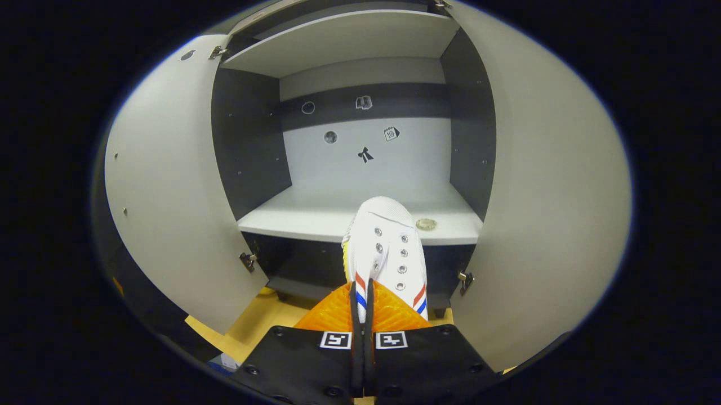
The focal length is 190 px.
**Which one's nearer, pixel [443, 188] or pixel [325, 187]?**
pixel [443, 188]

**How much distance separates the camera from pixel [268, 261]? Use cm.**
about 42.4 centimeters

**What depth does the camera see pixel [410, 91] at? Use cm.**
about 37.3 centimeters

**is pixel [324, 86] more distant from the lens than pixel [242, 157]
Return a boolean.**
true

